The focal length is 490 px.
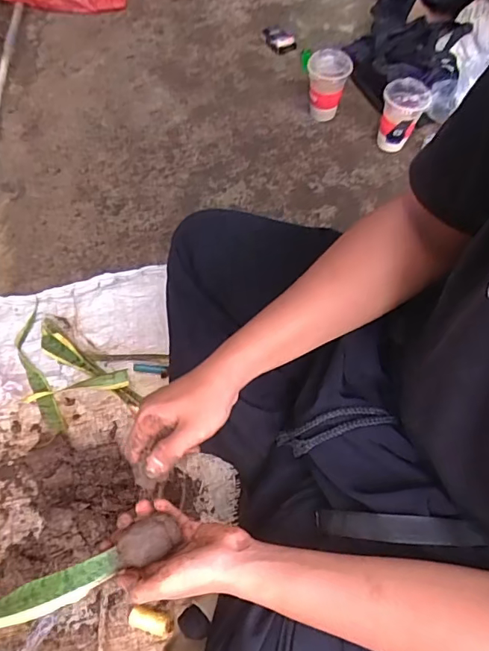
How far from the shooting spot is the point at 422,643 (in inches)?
13.63

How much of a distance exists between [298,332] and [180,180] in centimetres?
74.1

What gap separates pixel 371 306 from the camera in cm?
47.1

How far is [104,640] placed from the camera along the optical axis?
1.887ft

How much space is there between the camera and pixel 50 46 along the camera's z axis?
145.0 centimetres

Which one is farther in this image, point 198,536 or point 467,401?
point 198,536

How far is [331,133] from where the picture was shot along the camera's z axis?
1193mm

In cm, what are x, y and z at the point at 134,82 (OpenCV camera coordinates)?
(-28.6, -61.2, 134.1)

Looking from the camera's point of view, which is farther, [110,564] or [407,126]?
[407,126]

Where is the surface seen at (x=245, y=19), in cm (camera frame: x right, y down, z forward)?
(-0.1, -88.3, 157.2)

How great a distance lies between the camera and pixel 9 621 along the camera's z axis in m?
0.406

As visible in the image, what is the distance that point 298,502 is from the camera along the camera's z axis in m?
0.524

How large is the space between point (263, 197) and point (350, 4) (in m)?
0.877

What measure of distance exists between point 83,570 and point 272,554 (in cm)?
17.9

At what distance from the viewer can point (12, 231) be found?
102.3 cm

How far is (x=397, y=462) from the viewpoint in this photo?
1.565 ft

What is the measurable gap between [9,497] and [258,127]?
96.3 centimetres

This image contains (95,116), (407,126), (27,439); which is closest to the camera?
(27,439)

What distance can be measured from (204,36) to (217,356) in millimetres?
1332

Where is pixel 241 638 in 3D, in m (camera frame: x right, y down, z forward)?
(-0.002, 0.284, 0.410)

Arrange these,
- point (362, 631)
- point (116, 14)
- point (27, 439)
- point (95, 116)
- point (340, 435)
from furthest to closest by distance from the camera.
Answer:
point (116, 14) → point (95, 116) → point (27, 439) → point (340, 435) → point (362, 631)

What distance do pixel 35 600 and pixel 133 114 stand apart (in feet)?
3.673

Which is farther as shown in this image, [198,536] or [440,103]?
[440,103]
